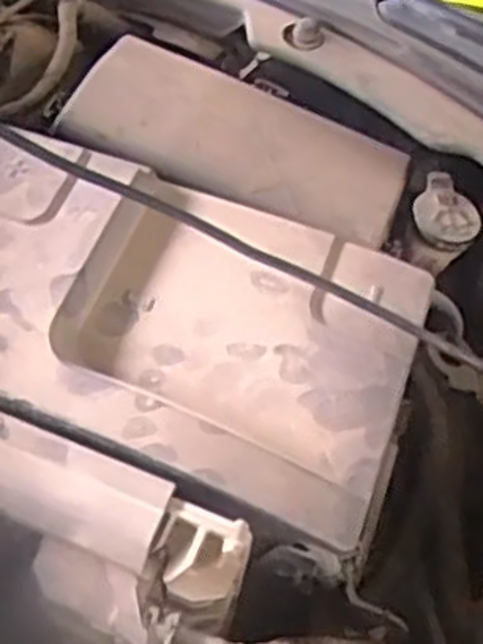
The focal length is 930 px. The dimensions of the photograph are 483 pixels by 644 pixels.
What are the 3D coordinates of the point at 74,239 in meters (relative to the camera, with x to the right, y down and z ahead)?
(-0.107, -0.053, 0.586)

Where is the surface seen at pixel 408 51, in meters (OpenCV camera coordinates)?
(0.131, -0.214, 0.733)

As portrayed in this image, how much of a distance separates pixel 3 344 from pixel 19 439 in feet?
0.19

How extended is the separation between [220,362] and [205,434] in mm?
56

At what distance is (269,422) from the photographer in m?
0.55

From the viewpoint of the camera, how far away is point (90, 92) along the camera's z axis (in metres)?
0.68

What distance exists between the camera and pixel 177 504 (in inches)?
20.21

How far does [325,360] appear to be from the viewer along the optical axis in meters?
0.58

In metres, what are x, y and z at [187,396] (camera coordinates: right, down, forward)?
(-0.033, 0.044, 0.557)

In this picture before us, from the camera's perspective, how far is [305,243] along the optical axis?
2.049ft

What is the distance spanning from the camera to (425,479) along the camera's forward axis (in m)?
0.74

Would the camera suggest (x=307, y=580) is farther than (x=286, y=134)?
No

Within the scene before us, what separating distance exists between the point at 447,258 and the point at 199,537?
311mm

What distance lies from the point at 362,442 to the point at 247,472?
0.240 feet

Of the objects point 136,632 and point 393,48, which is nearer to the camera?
point 136,632

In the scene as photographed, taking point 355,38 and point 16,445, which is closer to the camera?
point 16,445

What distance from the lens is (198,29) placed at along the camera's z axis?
78.6cm

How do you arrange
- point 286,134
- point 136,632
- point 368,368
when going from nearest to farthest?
1. point 136,632
2. point 368,368
3. point 286,134

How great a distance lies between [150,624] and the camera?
1.658 feet

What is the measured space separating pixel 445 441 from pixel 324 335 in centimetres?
19.7

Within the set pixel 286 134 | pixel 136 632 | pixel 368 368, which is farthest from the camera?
pixel 286 134

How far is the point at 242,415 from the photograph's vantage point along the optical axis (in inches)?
21.79

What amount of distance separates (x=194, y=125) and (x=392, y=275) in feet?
0.62
